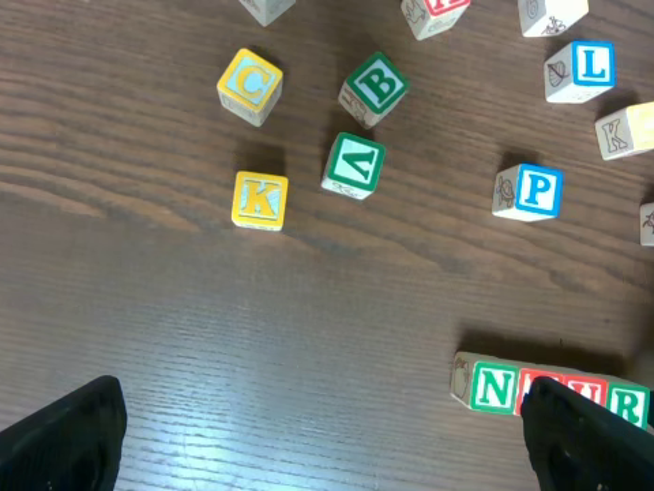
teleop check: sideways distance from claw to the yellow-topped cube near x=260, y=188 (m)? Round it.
left by 0.03
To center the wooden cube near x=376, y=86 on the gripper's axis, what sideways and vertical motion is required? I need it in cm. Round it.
right by 3, then up by 4
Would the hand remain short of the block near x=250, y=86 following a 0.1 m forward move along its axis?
yes
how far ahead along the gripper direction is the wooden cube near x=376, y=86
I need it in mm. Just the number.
214
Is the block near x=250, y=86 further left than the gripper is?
yes
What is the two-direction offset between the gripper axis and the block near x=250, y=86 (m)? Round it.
left by 0.04, then up by 0.04
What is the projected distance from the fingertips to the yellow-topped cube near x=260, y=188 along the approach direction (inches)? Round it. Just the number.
7
